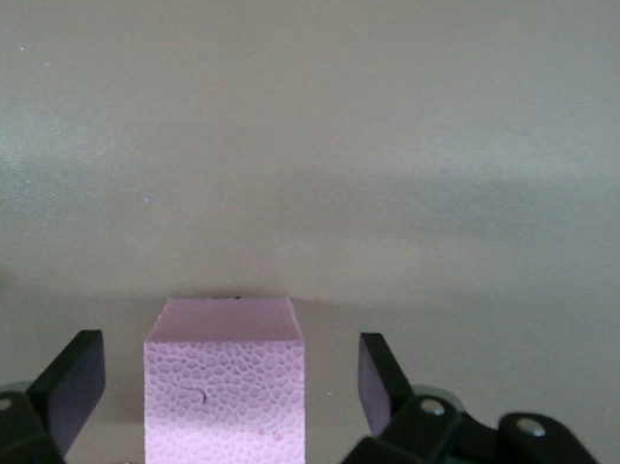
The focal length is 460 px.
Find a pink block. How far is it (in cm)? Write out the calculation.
Location: (223, 370)
Edges: (144, 380), (304, 380)
Apparent size = 304 - 144 = 160 px
Real size ~ 5.9 cm
Depth = focal length * real size / apparent size = 460 * 5.9 / 160 = 17.0 cm
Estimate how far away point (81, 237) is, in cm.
22.4
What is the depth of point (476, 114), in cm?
22.6
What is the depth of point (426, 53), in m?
0.224
